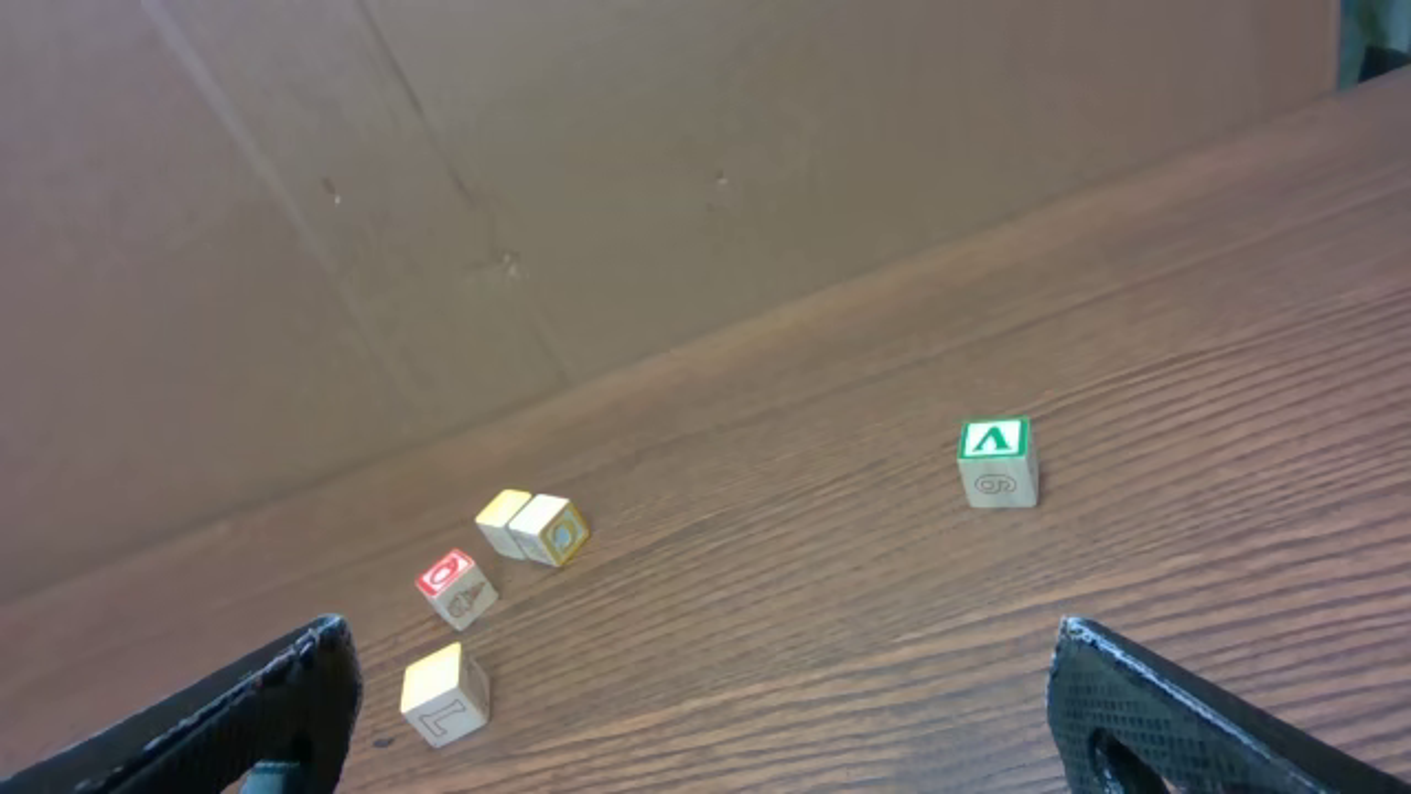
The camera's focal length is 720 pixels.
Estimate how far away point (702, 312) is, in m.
0.63
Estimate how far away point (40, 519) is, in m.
0.73
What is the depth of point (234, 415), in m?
0.67
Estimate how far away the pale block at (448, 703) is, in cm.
34.8
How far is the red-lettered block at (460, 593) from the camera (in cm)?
41.9
